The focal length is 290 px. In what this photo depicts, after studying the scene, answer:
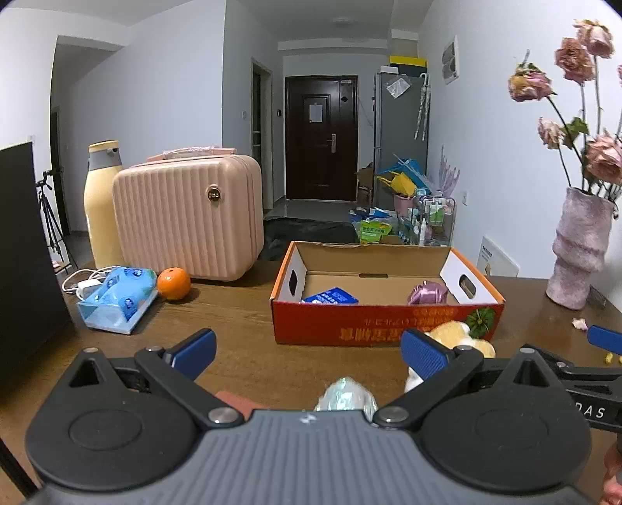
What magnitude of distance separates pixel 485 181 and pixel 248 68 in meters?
2.863

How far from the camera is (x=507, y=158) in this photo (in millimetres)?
1080

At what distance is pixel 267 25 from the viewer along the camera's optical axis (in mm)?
2942

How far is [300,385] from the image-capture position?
1.043 feet

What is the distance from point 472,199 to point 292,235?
1129 millimetres

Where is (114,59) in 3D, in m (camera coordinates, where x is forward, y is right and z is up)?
(2.246, -2.332, 2.391)

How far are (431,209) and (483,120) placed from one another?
2.322 feet

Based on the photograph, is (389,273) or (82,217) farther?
(82,217)

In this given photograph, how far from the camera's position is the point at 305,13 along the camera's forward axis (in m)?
2.607

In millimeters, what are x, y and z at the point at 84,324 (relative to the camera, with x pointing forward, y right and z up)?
(391, -398, -116)

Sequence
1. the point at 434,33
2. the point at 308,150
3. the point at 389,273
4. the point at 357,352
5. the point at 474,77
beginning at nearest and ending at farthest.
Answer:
the point at 357,352
the point at 389,273
the point at 474,77
the point at 434,33
the point at 308,150

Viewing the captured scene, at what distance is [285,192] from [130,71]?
324.2 cm

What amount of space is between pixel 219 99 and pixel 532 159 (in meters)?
2.564

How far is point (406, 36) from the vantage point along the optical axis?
2.675 meters

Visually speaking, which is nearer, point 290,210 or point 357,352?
point 357,352

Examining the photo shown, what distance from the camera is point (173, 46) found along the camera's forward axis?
2161 mm

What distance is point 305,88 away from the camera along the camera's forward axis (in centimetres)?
417.1

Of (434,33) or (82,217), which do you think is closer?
(434,33)

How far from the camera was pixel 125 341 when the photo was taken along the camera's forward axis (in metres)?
0.368

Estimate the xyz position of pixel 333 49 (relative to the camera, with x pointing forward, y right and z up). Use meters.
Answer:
(3.721, 0.378, 3.319)

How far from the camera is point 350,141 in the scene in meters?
4.434

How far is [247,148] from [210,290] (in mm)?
3038

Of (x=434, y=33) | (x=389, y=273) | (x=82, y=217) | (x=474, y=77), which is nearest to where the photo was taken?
(x=389, y=273)
